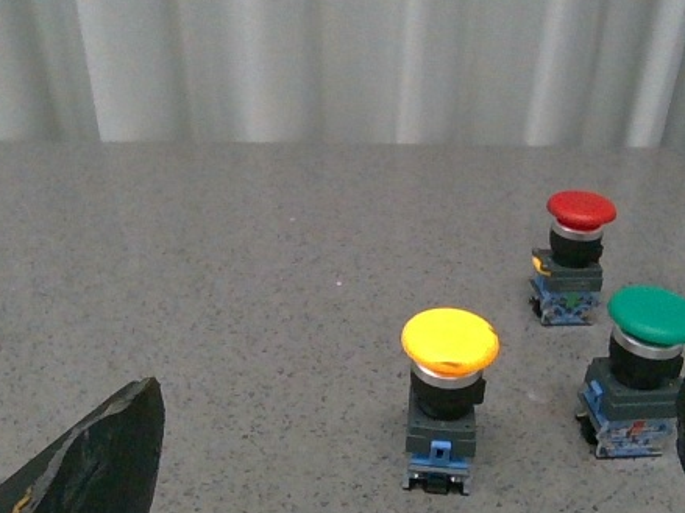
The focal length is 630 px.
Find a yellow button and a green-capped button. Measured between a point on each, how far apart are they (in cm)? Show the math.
Yellow button: pixel (443, 339), depth: about 24.9 cm
Green-capped button: pixel (656, 315), depth: about 26.0 cm
Gap across the image: about 9.1 cm
Depth gap = 26.0 - 24.9 = 1.1 cm
Distance = sqrt(gap across the image^2 + depth gap^2) = sqrt(9.1^2 + 1.1^2) = 9.2 cm
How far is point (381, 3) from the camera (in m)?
0.608
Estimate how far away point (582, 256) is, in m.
0.357
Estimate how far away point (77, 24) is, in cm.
62.6
